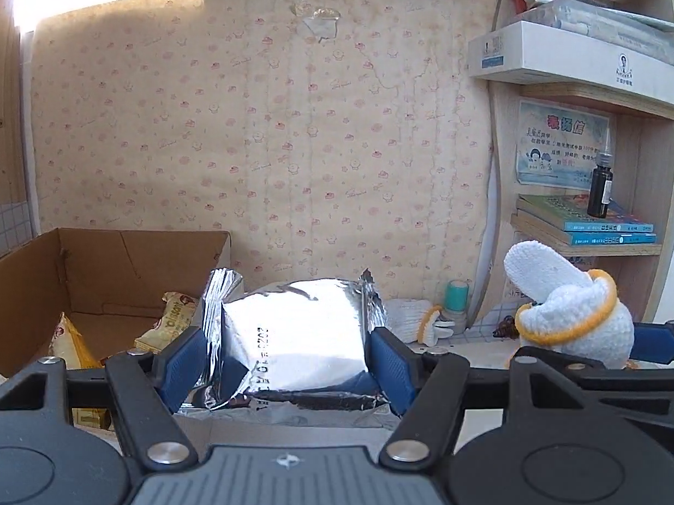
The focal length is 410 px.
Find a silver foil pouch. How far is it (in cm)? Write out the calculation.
Location: (291, 337)
Edges: (222, 341), (367, 332)
Size in the image = √((367 - 222)² + (341 - 332)²) = 145 px
True size ≈ 5.2 cm
Depth = focal length · true size / size in the image = 410 · 5.2 / 145 = 14.7 cm
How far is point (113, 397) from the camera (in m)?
0.078
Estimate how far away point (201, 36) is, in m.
0.405
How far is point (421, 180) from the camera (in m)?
0.434
